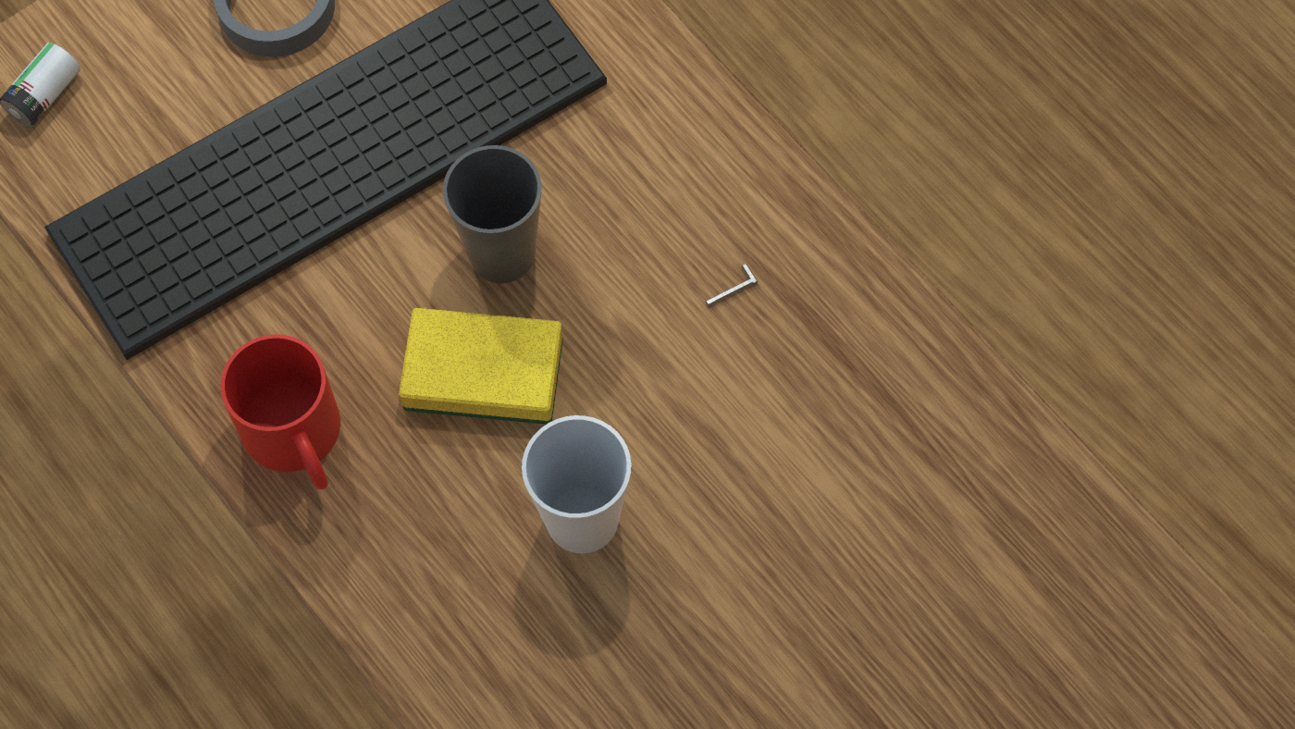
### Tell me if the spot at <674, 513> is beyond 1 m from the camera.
yep

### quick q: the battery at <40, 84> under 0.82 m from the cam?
nope

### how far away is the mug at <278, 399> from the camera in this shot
about 1.77 m

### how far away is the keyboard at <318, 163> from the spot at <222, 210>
about 0.08 m

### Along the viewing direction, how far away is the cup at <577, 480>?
about 1.73 m

